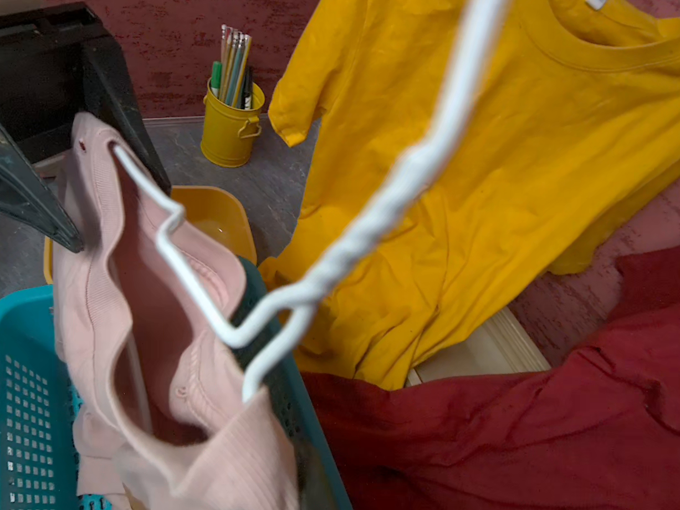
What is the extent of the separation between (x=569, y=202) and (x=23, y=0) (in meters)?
0.526

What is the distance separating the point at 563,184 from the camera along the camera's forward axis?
0.480m

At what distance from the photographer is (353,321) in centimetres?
50.9

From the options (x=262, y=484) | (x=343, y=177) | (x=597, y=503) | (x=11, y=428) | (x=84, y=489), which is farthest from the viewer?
(x=343, y=177)

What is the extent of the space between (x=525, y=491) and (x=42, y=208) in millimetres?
490

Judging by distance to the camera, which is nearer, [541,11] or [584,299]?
[541,11]

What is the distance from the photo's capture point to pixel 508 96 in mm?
431

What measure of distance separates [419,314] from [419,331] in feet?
0.088

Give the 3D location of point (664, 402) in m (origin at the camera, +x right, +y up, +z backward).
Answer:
(0.283, -0.123, -0.382)

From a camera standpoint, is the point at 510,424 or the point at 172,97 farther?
the point at 172,97

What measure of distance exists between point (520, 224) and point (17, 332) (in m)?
0.567

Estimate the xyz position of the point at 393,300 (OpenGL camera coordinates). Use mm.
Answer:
(71, -61, -547)

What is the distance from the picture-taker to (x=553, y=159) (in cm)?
47.8

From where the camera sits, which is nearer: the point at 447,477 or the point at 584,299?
the point at 447,477

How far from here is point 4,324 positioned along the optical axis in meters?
0.290

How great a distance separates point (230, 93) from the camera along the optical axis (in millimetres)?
588

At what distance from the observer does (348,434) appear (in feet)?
1.337

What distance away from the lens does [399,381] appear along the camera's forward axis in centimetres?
47.2

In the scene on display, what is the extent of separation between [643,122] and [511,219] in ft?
0.480

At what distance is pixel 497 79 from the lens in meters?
0.417

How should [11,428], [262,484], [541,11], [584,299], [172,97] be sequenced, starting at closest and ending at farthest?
[262,484] < [11,428] < [541,11] < [584,299] < [172,97]

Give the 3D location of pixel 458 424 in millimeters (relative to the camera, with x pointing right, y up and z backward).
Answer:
(128, -178, -444)

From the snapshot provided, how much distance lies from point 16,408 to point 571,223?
1.944ft
